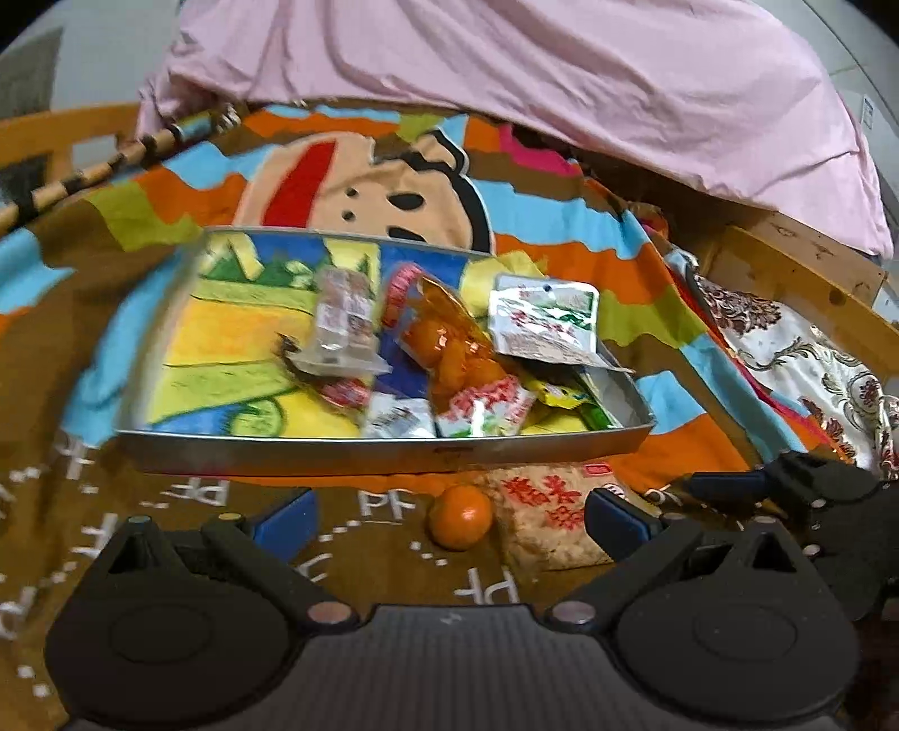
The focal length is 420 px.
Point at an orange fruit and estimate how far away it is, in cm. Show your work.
Location: (461, 515)
Edges: (432, 540), (488, 495)
Size in pixels = √((488 - 432)² + (540 - 495)²) = 72 px
Real size ≈ 3.7 cm
Distance from the camera = focal length · real size / size in pixels = 420 · 3.7 / 72 = 21.6 cm
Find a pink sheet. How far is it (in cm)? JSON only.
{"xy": [505, 73], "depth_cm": 54.3}
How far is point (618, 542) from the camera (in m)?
0.107
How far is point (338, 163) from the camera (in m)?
0.438
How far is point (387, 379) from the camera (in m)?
0.280
